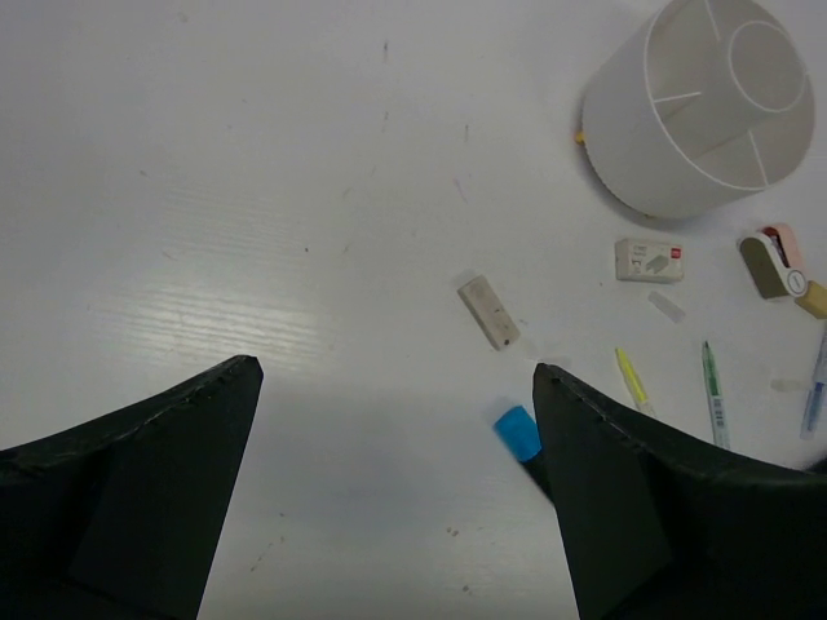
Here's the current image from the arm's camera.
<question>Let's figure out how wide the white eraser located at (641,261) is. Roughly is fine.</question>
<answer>About 3 cm.</answer>
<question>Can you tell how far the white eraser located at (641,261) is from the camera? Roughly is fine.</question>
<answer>40 cm or so.</answer>
